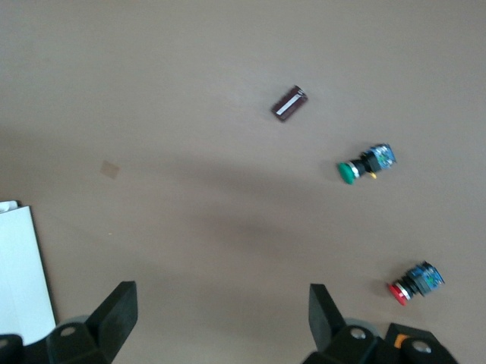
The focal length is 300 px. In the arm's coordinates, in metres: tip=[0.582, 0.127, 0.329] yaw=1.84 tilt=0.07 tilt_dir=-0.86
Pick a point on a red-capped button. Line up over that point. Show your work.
Red-capped button: pixel (414, 282)
Going straight down, the gripper lands at: (249, 189)
Error right in the picture ≈ 0.272 m
Error up in the picture ≈ -0.153 m
Picture right, in the arm's axes = (cos(yaw), sin(yaw)) = (cos(1.84), sin(1.84)) = (-0.266, 0.964)
Picture up, in the arm's axes = (-sin(yaw), cos(yaw)) = (-0.964, -0.266)
Move = error right × picture right + error up × picture up = 0.272 × (-0.266, 0.964) + (-0.153) × (-0.964, -0.266) = (0.075, 0.303) m
Goal = tip + move = (0.582, 0.127) + (0.075, 0.303) = (0.657, 0.430) m
Distance to move = √(0.075² + 0.303²) = 0.312 m
Lined up before the move (within 0.02 m)? 0.312 ≥ 0.02, so no
